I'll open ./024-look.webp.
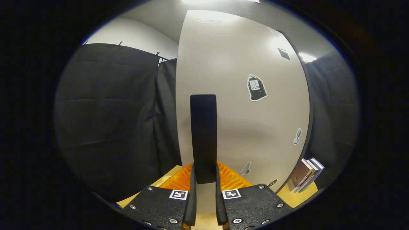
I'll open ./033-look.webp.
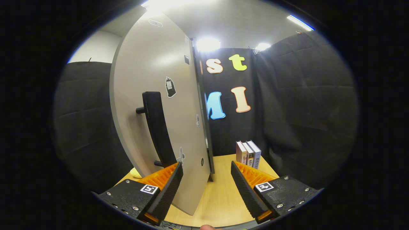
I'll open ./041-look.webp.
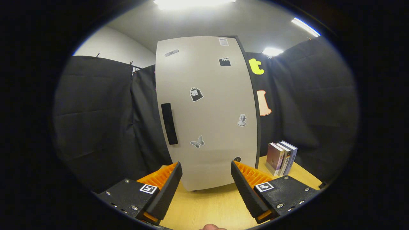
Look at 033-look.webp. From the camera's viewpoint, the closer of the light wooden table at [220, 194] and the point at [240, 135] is the light wooden table at [220, 194].
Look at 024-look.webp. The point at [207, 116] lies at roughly 119 mm from the camera.
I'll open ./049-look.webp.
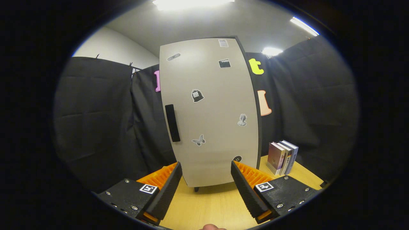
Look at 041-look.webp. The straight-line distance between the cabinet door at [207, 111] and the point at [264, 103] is 894 mm.
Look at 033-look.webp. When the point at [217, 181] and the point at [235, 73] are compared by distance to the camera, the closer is the point at [217, 181].
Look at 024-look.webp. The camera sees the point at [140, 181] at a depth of 627 mm.
